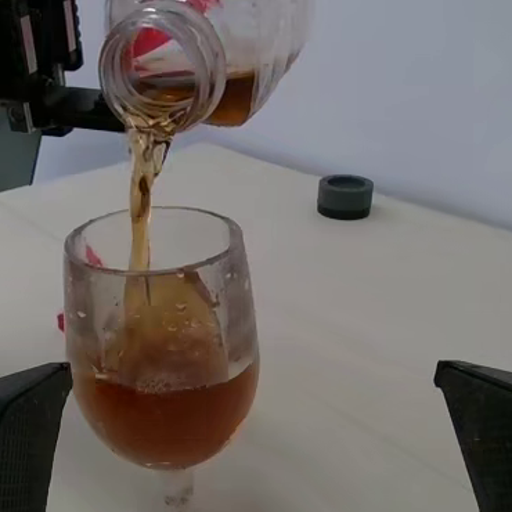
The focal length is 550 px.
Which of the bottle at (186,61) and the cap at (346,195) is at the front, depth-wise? bottle
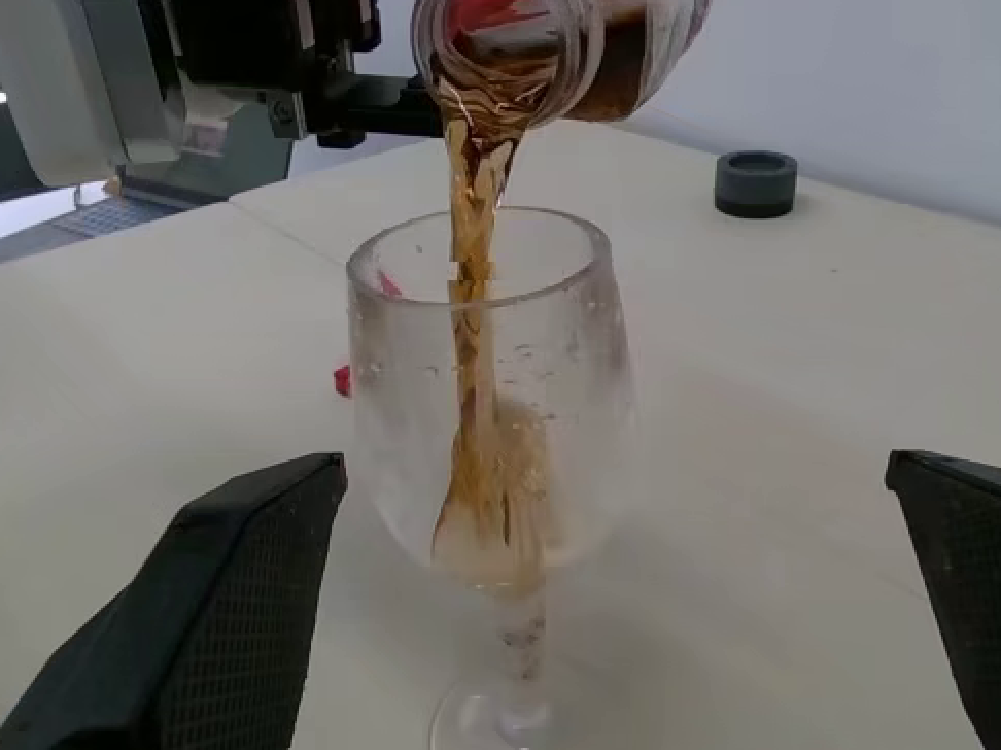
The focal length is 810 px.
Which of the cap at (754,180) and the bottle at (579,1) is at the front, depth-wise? bottle
